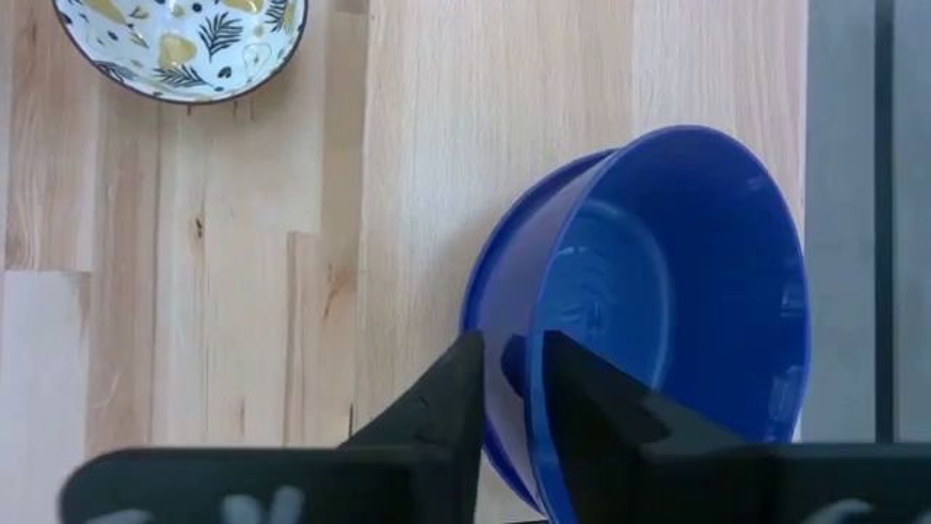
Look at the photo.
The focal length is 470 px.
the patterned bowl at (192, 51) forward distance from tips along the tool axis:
21.6 cm
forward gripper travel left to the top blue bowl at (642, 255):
4.9 cm
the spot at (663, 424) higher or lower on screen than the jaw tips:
lower
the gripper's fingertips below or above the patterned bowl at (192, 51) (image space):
below
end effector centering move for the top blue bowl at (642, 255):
right by 4.6 cm / up by 0.5 cm
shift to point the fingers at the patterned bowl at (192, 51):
left by 17.8 cm / up by 7.7 cm
